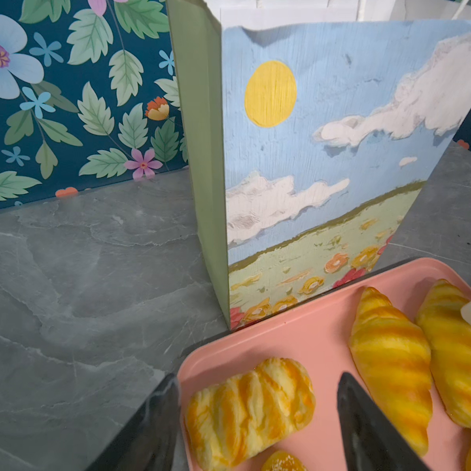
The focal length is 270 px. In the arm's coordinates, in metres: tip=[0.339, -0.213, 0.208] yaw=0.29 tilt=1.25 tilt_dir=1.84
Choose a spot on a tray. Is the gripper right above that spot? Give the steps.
Tray: at (305, 335)
Spot straight below the gripper: (244, 459)
Gap right in the picture ≈ 0.068 m
Gap up in the picture ≈ 0.109 m
Picture right, in the arm's axes = (cos(yaw), sin(yaw)) = (cos(0.29), sin(0.29)) = (0.958, 0.286)
Picture up, in the arm's axes = (-sin(yaw), cos(yaw)) = (-0.286, 0.958)
Move = gap right · picture right + gap up · picture up = 0.068 · (0.958, 0.286) + 0.109 · (-0.286, 0.958) = (0.034, 0.124) m
Target = tip + move = (0.339, -0.213) + (0.034, 0.124) = (0.373, -0.089) m
Distance to move = √(0.034² + 0.124²) = 0.129 m
Lined up (within 0.02 m)? 0.129 ≥ 0.02, so no
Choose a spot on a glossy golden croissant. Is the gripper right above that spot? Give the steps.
Glossy golden croissant: at (242, 414)
Spot straight below the gripper: (244, 459)
Gap right in the picture ≈ -0.002 m
Gap up in the picture ≈ 0.027 m
Picture right, in the arm's axes = (cos(yaw), sin(yaw)) = (cos(0.29), sin(0.29)) = (0.958, 0.286)
Picture up, in the arm's axes = (-sin(yaw), cos(yaw)) = (-0.286, 0.958)
Move = gap right · picture right + gap up · picture up = -0.002 · (0.958, 0.286) + 0.027 · (-0.286, 0.958) = (-0.010, 0.025) m
Target = tip + move = (0.339, -0.213) + (-0.010, 0.025) = (0.329, -0.188) m
Distance to move = √((-0.010)² + 0.025²) = 0.027 m
Lined up (within 0.02 m)? 0.027 ≥ 0.02, so no
